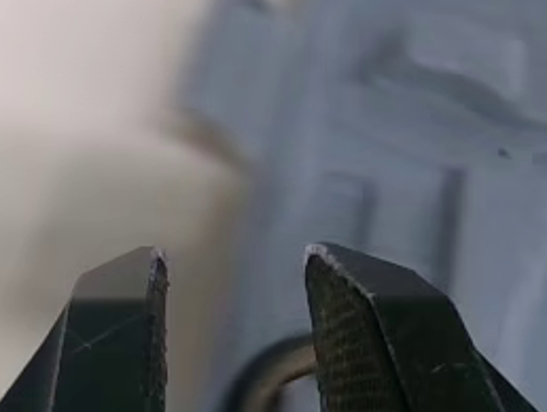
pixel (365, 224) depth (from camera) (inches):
7.1
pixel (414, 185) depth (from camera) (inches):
7.3
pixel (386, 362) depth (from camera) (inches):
2.8
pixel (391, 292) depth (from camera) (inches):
3.2
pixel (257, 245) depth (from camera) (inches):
6.7
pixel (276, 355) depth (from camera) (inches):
6.2
